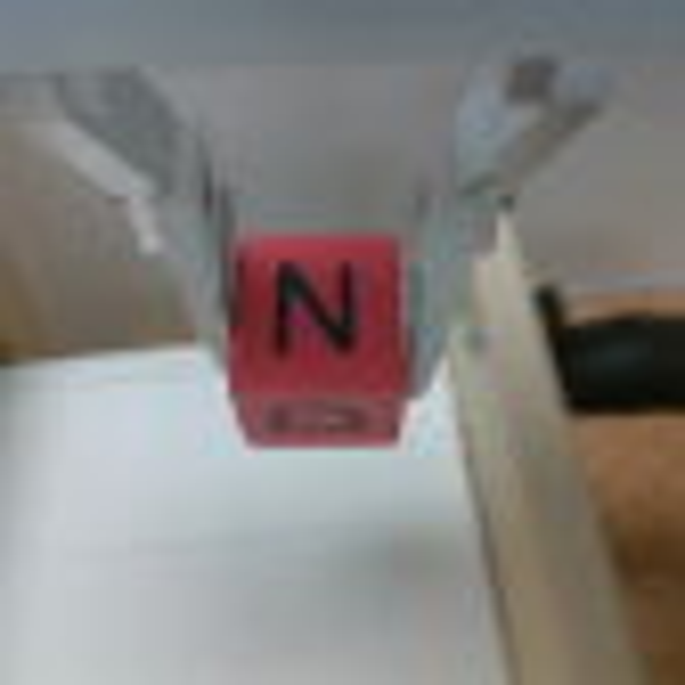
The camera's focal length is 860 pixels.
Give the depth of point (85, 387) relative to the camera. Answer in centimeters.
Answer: 31.2 cm
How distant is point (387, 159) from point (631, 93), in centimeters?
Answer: 12.0 cm
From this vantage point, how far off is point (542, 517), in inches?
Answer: 8.3 in
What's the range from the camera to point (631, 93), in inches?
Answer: 16.3 in
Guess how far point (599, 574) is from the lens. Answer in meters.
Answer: 0.199 m
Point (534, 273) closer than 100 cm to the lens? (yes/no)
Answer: yes
